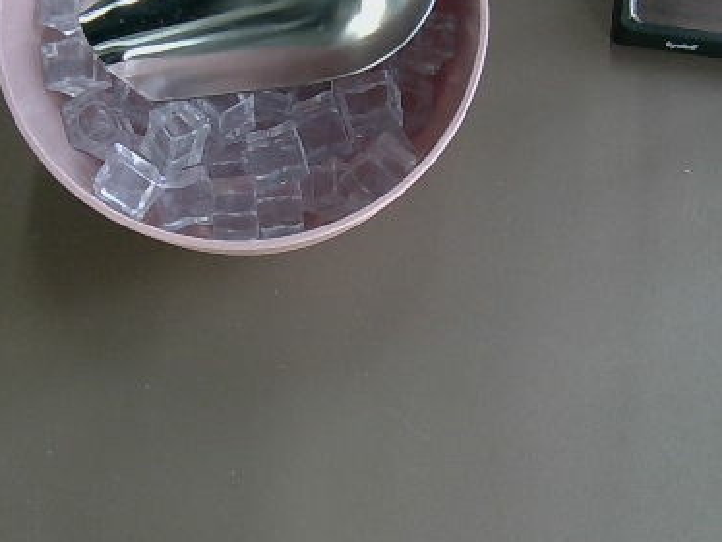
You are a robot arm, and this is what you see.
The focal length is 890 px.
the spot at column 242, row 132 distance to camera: 38.8 cm
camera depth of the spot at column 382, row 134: 38.4 cm
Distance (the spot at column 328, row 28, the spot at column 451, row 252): 13.2 cm
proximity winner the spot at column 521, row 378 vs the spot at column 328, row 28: the spot at column 328, row 28
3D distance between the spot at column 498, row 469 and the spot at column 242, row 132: 19.3 cm
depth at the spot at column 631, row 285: 43.9 cm
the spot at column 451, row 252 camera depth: 43.9 cm
